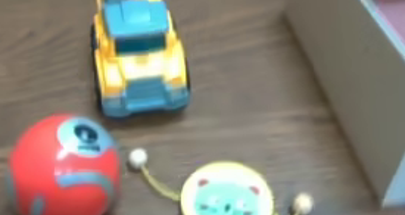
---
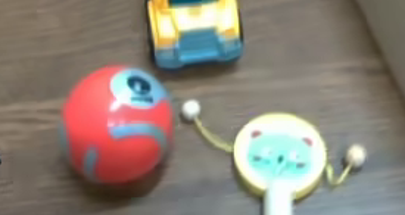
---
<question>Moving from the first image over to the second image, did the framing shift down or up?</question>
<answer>down</answer>
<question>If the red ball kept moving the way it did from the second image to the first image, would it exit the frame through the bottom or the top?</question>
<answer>the bottom</answer>
